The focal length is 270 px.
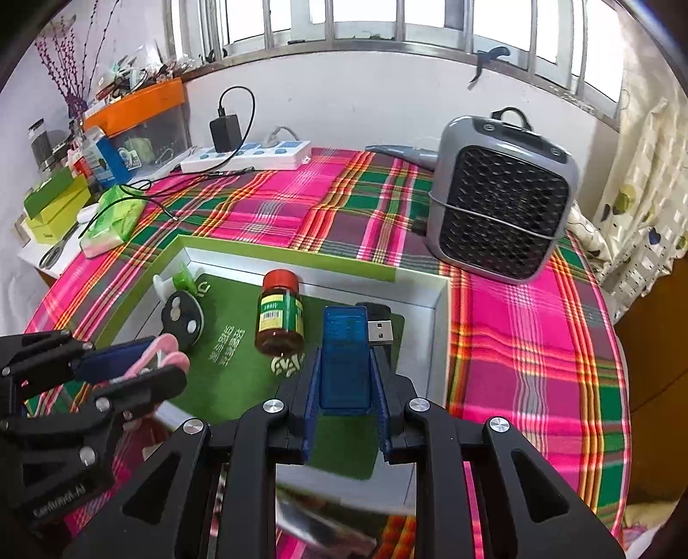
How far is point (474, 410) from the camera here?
14.1 centimetres

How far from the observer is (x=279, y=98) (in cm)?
46.3

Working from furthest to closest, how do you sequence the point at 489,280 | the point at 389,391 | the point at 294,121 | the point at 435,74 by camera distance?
the point at 294,121
the point at 435,74
the point at 489,280
the point at 389,391

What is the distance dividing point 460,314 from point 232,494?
7.51 inches

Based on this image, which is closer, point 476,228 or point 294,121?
point 476,228

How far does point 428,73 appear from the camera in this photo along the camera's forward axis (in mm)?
365

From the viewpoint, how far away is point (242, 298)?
204mm

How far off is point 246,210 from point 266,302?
0.17 meters

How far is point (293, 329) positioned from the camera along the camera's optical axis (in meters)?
0.16

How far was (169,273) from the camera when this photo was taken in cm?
21.0

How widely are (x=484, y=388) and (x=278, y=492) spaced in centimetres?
14.3

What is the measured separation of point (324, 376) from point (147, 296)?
0.602 feet

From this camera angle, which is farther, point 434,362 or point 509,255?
point 509,255

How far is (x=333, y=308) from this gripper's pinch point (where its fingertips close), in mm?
27

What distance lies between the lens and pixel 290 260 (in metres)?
0.20

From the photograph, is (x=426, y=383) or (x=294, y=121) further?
(x=294, y=121)

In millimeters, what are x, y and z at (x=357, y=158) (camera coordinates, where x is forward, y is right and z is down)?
(396, 24, -213)

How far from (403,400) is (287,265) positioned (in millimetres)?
147

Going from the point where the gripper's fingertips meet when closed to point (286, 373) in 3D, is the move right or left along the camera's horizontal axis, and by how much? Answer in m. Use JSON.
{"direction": "left", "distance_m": 0.037}

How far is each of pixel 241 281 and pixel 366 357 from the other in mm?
146

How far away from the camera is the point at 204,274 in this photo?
22.4 cm

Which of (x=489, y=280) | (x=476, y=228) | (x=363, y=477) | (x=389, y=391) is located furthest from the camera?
(x=489, y=280)

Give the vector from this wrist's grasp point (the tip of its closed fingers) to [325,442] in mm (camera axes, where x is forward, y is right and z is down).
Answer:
(5, -11, 52)

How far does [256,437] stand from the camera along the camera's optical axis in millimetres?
63

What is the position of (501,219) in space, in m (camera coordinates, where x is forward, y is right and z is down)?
(0.166, 0.118, -0.051)

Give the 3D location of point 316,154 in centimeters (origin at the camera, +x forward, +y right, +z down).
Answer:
(41.2, -4.5, -23.1)

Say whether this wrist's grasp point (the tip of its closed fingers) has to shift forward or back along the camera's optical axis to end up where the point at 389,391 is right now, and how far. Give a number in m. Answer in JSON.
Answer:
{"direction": "back", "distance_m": 0.044}
